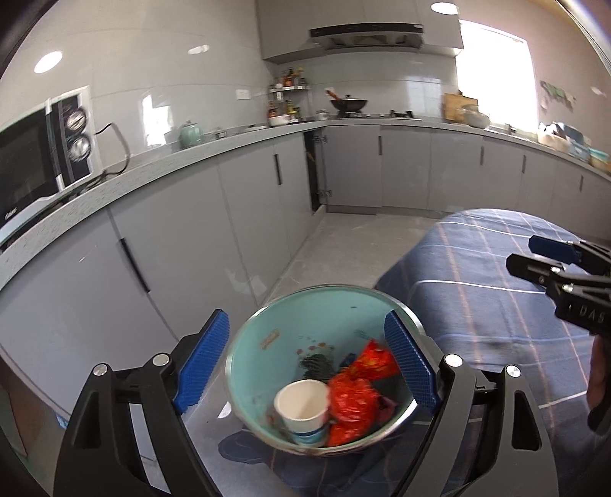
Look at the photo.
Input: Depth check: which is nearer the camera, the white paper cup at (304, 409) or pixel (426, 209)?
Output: The white paper cup at (304, 409)
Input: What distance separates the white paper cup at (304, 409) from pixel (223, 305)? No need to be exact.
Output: 0.6 metres
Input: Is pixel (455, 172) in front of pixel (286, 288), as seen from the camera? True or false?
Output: False
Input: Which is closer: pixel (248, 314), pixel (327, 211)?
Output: Pixel (248, 314)
